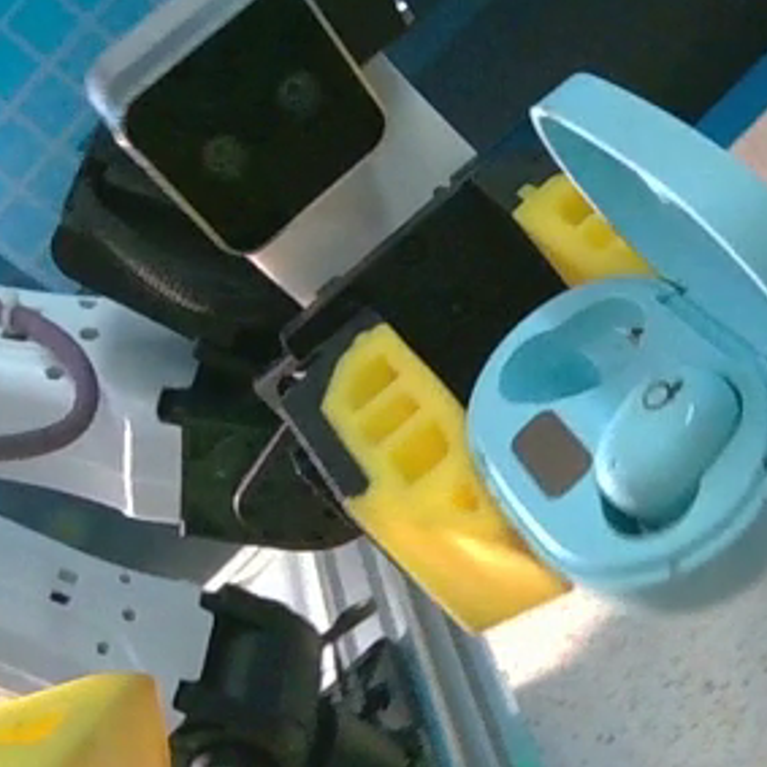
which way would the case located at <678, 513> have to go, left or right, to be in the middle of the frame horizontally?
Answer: Left
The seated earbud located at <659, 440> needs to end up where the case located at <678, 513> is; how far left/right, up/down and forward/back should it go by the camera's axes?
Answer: Right by 0.2 cm, down by 0.9 cm and back by 0.2 cm
